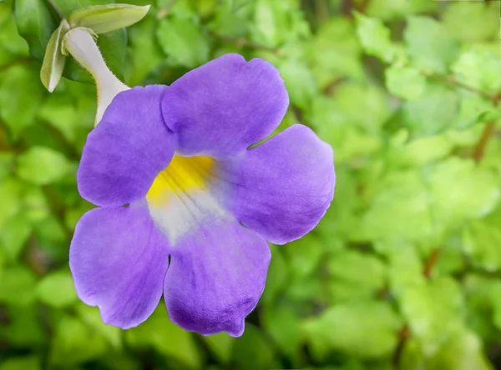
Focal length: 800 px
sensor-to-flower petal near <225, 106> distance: 135 mm
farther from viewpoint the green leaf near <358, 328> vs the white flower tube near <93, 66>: the green leaf
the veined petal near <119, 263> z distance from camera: 134 mm
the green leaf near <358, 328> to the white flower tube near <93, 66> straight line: 128 mm
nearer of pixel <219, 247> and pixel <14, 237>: pixel <219, 247>
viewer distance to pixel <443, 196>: 189 mm
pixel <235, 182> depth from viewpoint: 153 mm
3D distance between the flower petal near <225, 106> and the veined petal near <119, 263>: 32 mm
